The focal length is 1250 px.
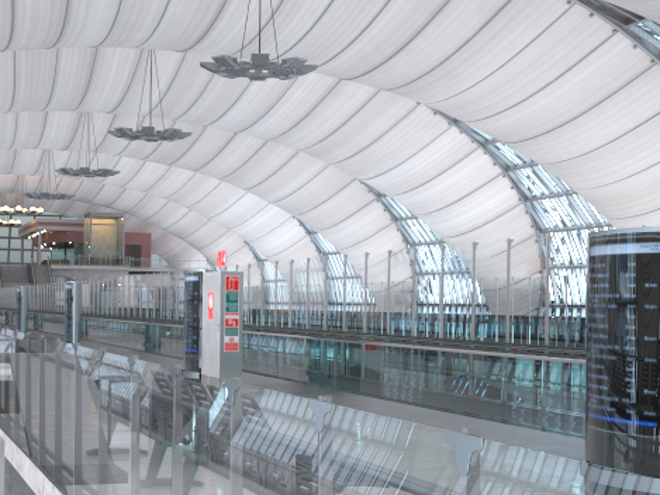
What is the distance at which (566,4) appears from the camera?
158 feet

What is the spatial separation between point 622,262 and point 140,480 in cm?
378

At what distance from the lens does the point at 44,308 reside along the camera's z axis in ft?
195

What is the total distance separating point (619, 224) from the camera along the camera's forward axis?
5888 centimetres

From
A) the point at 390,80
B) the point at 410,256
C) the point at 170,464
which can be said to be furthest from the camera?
the point at 390,80

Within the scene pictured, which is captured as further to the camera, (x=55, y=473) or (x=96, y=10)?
(x=96, y=10)

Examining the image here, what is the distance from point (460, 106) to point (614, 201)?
860 cm

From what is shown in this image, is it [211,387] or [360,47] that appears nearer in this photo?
[211,387]

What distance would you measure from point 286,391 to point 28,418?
8.40 m

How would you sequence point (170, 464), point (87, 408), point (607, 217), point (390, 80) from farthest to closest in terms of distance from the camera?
point (607, 217) → point (390, 80) → point (87, 408) → point (170, 464)

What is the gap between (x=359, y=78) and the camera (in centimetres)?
5474

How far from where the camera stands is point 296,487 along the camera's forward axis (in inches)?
152

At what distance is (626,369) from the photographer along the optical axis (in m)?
8.26

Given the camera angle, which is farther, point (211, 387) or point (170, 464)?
point (170, 464)

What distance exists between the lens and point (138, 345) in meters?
30.1

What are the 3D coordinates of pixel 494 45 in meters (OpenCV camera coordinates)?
(6.55, -8.02, 50.13)

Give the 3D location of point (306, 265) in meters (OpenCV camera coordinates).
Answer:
(-0.45, 0.33, 23.13)

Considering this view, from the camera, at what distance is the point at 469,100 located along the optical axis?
54.2 m

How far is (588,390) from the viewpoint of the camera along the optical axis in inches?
345

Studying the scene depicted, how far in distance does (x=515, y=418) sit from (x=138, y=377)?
6738 mm

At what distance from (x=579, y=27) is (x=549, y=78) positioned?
2997 millimetres

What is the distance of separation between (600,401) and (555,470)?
6.33 meters

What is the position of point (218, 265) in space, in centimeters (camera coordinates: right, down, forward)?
(-167, 27, 1874)
